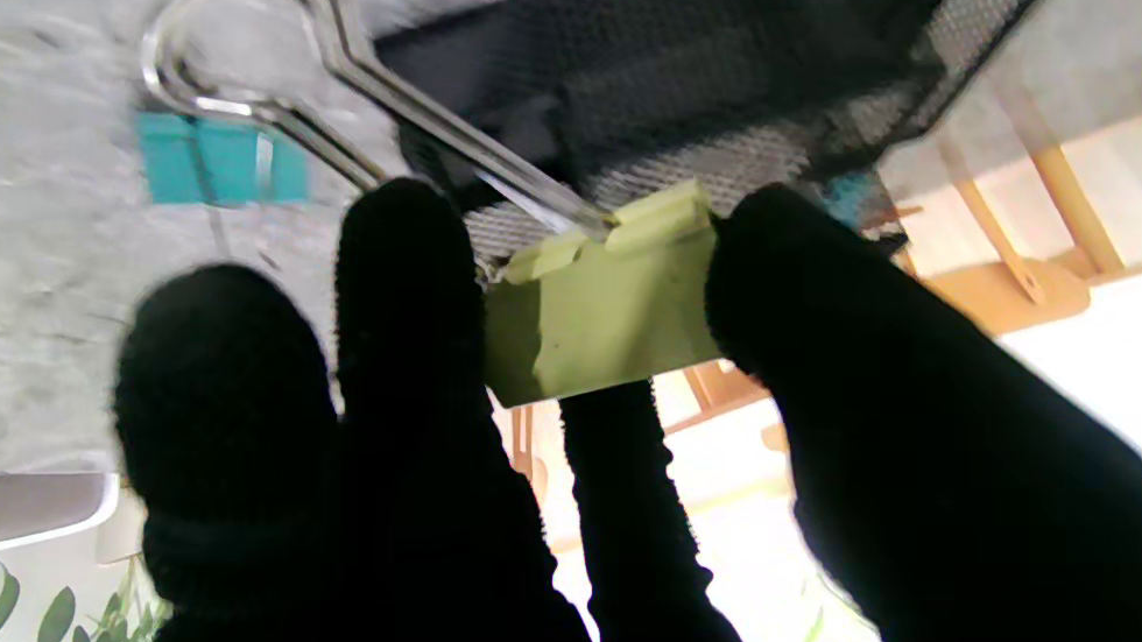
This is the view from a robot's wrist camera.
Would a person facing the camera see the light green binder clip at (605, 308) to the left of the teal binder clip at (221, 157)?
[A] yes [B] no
[A] yes
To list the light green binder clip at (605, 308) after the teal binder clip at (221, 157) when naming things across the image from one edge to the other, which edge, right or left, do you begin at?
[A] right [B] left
[B] left
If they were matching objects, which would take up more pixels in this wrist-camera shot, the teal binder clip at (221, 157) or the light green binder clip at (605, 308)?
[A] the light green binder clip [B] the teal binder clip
[A] the light green binder clip
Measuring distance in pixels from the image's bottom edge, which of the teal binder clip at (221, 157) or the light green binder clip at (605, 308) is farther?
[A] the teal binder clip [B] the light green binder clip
[A] the teal binder clip
